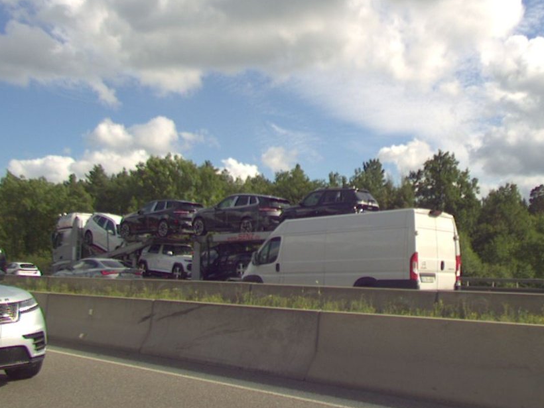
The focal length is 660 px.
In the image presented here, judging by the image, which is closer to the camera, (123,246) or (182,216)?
(182,216)

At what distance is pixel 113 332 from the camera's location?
430 inches

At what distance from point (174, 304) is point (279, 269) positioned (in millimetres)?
7746

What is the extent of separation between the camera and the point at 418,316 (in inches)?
274

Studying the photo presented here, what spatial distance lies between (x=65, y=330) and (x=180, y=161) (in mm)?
57515

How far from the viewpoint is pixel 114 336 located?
10.8 m

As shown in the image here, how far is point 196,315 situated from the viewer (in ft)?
31.2

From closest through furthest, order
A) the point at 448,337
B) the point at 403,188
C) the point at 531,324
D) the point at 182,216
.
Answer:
the point at 531,324, the point at 448,337, the point at 182,216, the point at 403,188

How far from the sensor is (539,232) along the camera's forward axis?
41290 mm

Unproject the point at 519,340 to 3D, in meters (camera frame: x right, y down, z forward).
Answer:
(2.31, 1.23, 5.96)

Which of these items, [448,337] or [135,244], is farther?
[135,244]

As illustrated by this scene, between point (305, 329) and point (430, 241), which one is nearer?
point (305, 329)

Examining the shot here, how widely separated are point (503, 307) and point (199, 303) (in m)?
4.27

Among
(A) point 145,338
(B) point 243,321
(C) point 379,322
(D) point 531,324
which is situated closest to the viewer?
(D) point 531,324

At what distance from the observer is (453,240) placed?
15578mm

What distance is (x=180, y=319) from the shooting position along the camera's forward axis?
978 cm

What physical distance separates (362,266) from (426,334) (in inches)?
344

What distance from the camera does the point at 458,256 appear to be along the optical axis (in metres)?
15.6

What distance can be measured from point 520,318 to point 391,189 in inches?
1486

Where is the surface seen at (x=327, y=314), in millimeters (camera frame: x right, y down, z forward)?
(663, 1270, 7715)

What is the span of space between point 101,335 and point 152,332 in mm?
1388

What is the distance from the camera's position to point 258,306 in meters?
9.58

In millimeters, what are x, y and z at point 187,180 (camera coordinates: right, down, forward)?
(-8054, -2176, 65026)
